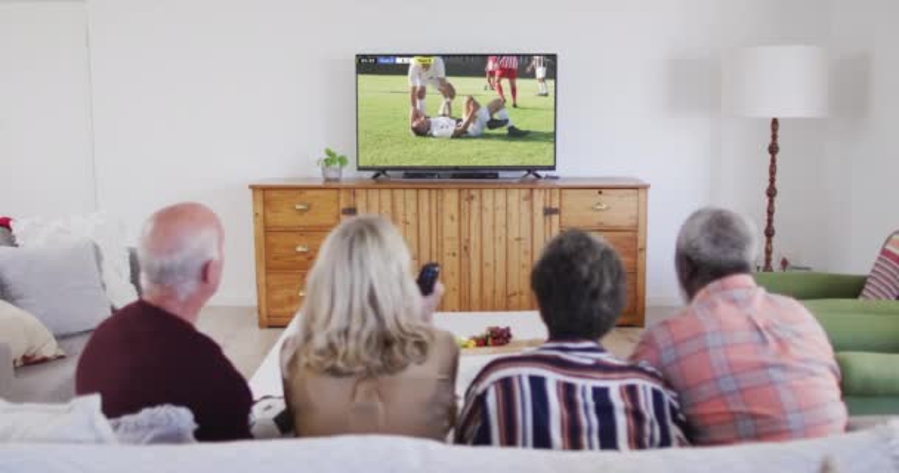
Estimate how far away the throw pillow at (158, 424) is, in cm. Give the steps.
Edge pixels: (110, 425), (196, 423)
Physical size ≈ 15.2 cm
Size in pixels = √((196 − 110)² + (425 − 423)²) = 86 px
Focal length ≈ 870 px
Depth = focal length × physical size / size in pixels = 870 × 15.2 / 86 = 153.8 cm
